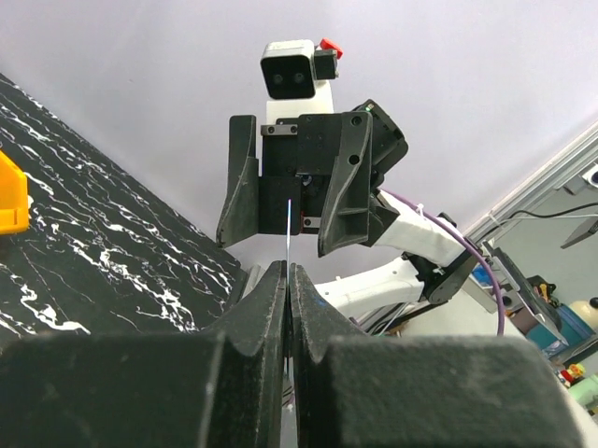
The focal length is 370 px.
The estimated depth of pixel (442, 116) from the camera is 70.8 centimetres.
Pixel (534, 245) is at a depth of 263.4 centimetres.
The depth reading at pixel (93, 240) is 55.7 centimetres.
